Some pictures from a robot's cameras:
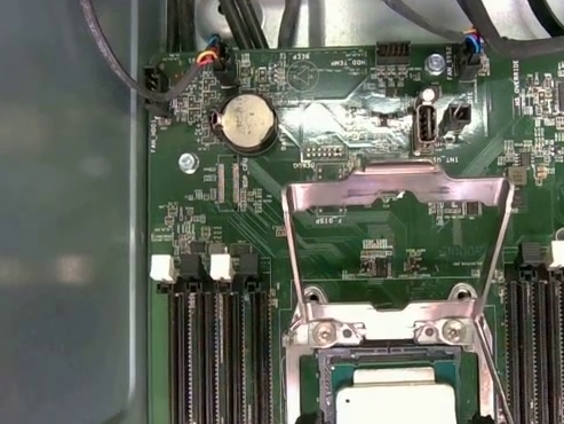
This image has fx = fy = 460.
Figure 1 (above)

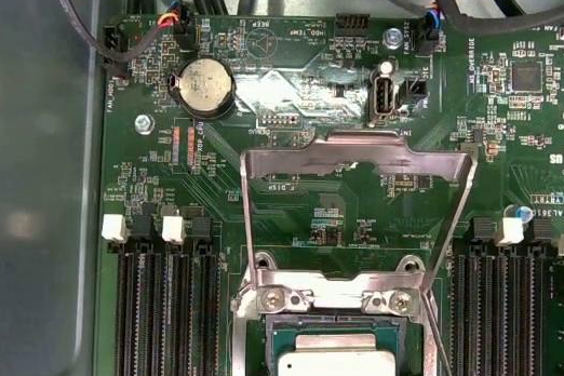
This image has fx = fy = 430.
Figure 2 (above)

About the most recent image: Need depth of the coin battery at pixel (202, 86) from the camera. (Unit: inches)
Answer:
6.3 inches
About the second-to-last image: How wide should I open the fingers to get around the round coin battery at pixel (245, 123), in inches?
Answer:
0.9 inches
